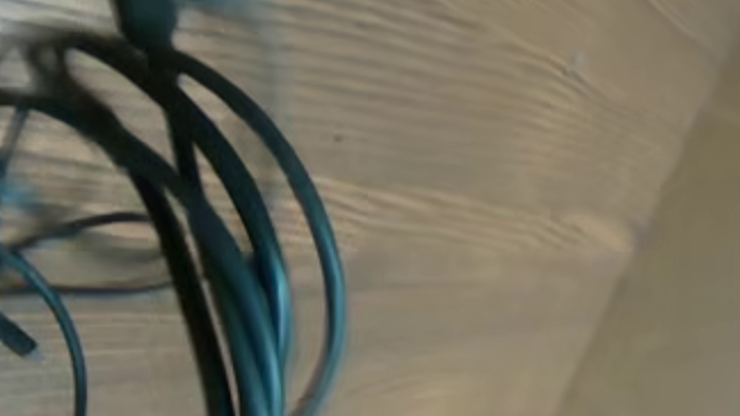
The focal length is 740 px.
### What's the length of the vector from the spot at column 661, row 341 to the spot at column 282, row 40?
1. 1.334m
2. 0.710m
2

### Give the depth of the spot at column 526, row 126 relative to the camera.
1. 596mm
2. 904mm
1

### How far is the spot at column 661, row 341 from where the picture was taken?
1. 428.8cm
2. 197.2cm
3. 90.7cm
3

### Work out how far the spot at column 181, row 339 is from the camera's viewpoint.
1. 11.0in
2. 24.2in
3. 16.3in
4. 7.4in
3

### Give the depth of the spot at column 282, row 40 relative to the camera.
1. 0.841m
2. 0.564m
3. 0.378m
3

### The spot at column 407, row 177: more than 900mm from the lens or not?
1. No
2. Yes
1

